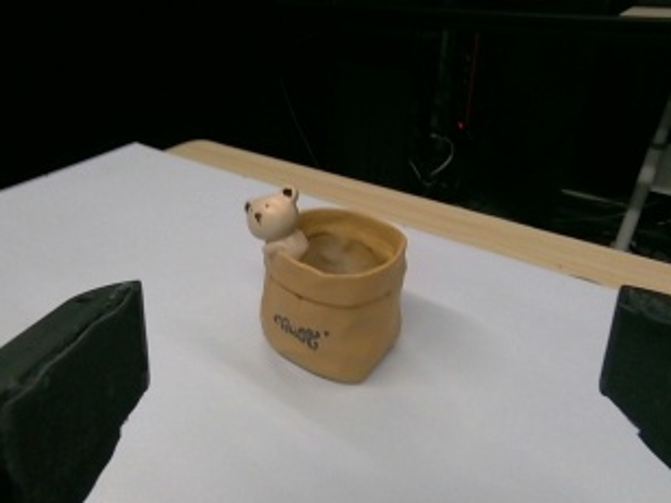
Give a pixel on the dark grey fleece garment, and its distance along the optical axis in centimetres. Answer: I can't tell, because I don't see any dark grey fleece garment.
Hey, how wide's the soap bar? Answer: I don't see any soap bar in this image.
